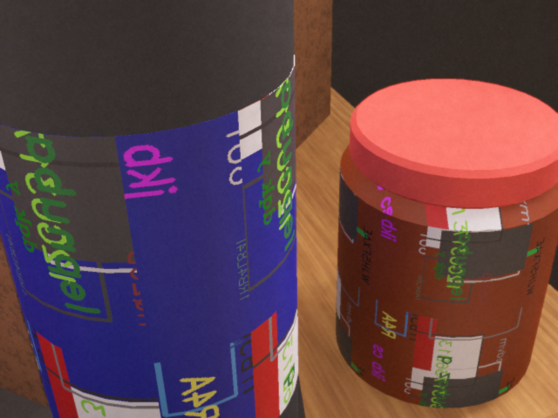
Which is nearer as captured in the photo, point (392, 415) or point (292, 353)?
point (292, 353)

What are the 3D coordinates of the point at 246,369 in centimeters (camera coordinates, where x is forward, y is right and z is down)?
(21.4, -1.0, 4.7)

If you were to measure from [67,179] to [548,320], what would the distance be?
24.8cm

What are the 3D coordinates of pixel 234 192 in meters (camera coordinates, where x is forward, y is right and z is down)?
(0.180, -0.011, -0.004)

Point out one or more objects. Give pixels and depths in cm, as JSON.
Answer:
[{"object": "jar", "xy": [445, 239], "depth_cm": 24.2}]

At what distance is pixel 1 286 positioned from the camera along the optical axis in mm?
266

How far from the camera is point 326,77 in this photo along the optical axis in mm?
498

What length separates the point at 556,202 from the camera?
250 mm

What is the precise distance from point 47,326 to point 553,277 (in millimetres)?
616

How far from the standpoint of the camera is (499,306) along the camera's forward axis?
0.849 feet

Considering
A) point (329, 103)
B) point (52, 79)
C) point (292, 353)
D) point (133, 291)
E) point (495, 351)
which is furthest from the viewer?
point (329, 103)

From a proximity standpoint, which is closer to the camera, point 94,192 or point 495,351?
point 94,192

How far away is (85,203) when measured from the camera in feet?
0.558

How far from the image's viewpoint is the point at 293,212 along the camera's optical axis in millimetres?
212

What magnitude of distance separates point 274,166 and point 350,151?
0.083m

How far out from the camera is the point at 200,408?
0.694ft

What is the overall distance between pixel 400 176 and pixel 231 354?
0.273 feet

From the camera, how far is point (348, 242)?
0.904 feet
